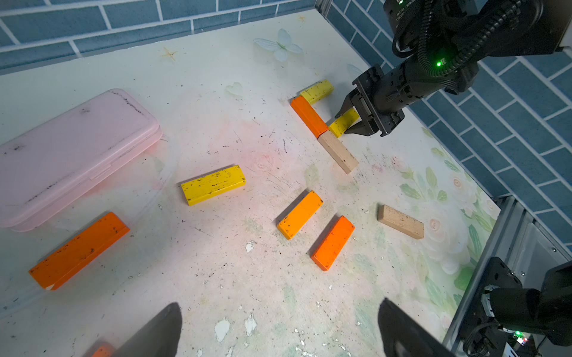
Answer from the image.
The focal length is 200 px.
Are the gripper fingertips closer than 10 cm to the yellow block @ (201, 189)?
No
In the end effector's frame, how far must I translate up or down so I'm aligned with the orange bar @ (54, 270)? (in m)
0.082 m down
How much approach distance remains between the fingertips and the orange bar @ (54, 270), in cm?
Approx. 9.4 cm
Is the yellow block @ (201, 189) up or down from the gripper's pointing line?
Down
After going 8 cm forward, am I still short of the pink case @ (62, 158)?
Yes
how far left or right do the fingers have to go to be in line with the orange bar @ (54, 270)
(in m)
0.244 m to the left
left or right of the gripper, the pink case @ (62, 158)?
Left
